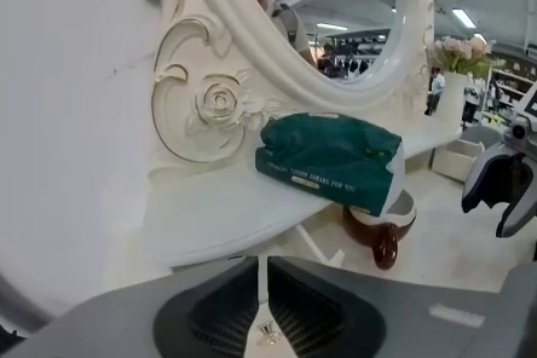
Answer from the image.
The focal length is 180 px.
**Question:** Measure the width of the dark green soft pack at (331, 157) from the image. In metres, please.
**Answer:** 0.085 metres.

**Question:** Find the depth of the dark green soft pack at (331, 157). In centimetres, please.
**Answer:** 16.9 centimetres.

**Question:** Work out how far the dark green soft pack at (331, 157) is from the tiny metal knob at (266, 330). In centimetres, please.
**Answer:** 16.9 centimetres.

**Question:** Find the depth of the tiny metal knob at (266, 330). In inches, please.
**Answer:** 5.0 inches.

